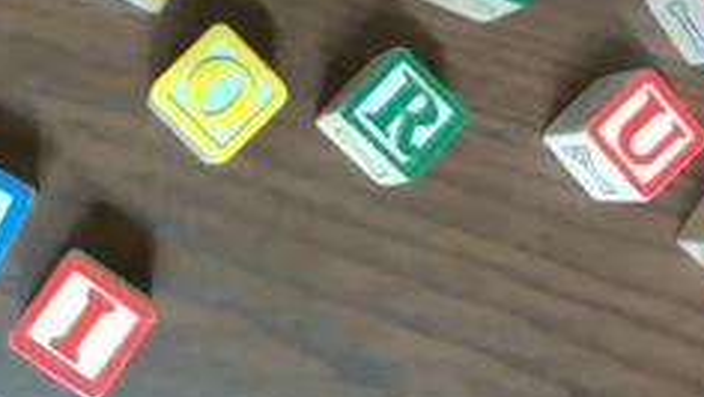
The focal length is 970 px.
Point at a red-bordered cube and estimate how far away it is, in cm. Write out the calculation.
Pixel: (88, 320)
Edge pixels: (50, 375), (116, 279)
Size in pixels = sqrt((116 - 50)**2 + (375 - 279)**2) = 116 px
Physical size ~ 3.2 cm
Distance from the camera = focal length * physical size / size in pixels = 970 * 3.2 / 116 = 26.8 cm
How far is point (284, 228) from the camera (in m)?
0.306
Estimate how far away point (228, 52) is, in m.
0.276
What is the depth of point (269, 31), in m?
0.308
